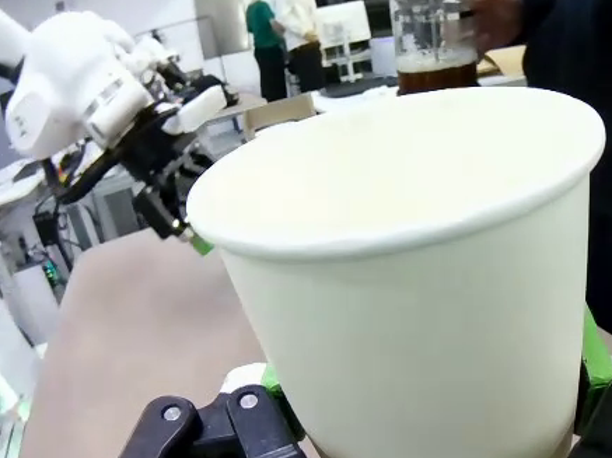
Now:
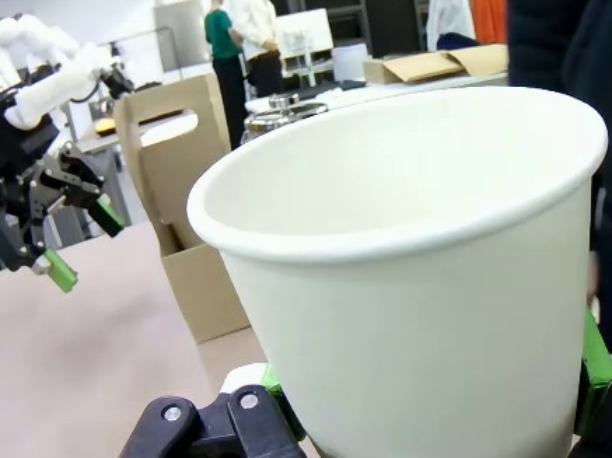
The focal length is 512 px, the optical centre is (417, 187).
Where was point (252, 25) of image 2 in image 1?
[294, 17]
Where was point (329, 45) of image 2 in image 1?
[367, 36]
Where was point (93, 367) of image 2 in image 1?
[214, 312]
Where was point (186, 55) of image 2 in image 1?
[227, 43]
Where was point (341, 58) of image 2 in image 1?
[378, 48]
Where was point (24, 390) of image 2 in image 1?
[154, 332]
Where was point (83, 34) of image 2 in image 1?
[126, 23]
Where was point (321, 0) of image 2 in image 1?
out of view
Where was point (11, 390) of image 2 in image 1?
[142, 332]
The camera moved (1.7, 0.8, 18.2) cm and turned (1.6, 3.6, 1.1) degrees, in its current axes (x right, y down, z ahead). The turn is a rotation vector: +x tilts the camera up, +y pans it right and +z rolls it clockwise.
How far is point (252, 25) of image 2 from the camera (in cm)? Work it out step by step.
In image 1: (294, 17)
Lens distortion: too large to triangulate
Estimated depth ≈ 390.9 cm
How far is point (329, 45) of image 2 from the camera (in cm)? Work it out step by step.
In image 1: (367, 36)
Lens distortion: small
Corrected for the turn = (367, 36) rotated by (-1.6, -3.6, -1.1) degrees = (332, 52)
Parallax in y = 52 − 45 = 7 px, too small to triangulate
Estimated depth ≈ 509.6 cm
